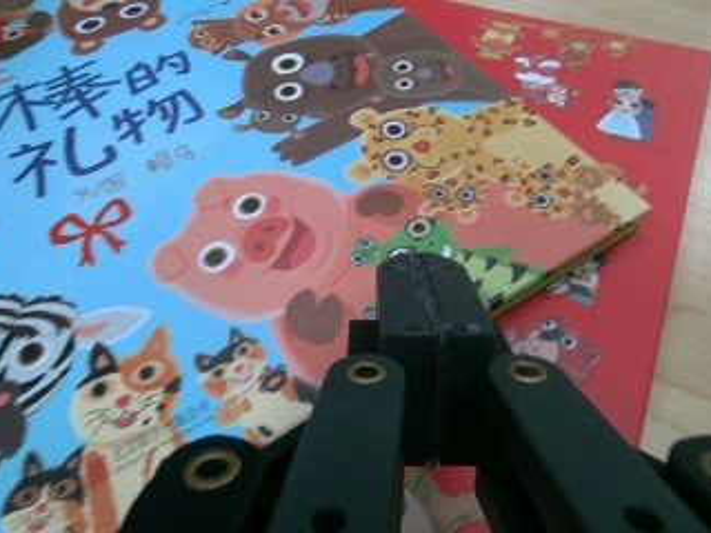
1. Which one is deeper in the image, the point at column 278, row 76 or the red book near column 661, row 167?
point at column 278, row 76
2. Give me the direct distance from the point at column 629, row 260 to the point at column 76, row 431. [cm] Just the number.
14.2
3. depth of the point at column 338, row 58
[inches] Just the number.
6.8
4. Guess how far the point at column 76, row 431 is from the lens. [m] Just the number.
0.107
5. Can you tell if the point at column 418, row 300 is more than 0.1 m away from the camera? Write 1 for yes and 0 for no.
0
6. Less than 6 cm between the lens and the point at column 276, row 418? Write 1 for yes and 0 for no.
0
